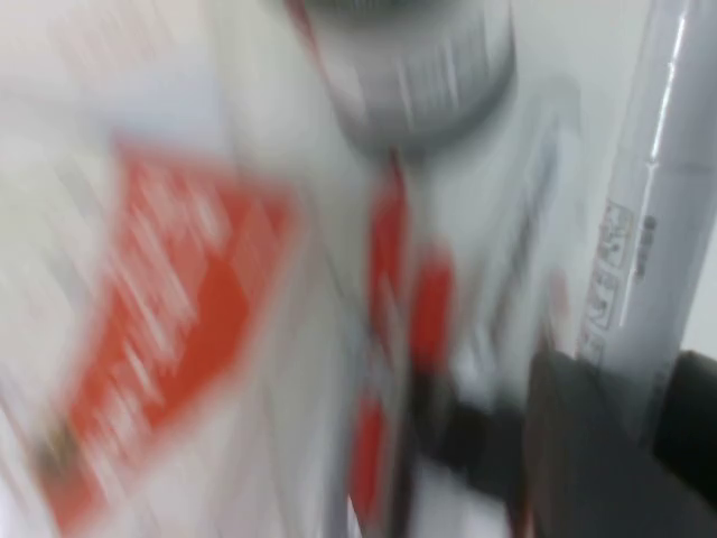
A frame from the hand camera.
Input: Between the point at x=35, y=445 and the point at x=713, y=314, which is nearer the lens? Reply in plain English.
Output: The point at x=713, y=314 is nearer.
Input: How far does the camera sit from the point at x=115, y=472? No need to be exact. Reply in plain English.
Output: I'd say 32 centimetres.
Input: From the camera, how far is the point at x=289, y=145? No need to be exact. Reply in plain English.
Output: Its depth is about 36 centimetres.
